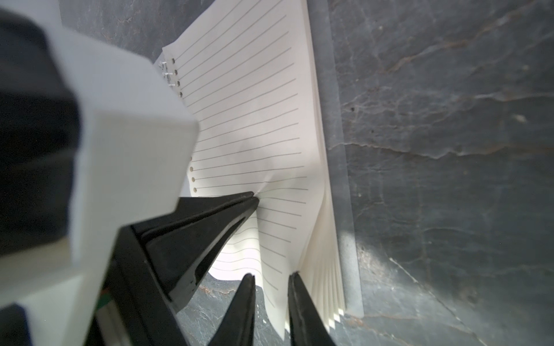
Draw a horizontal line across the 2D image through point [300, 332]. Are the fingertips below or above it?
Above

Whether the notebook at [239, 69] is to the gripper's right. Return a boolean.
False

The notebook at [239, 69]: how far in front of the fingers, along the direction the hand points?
0.095 metres

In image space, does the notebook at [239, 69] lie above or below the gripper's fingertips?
Above

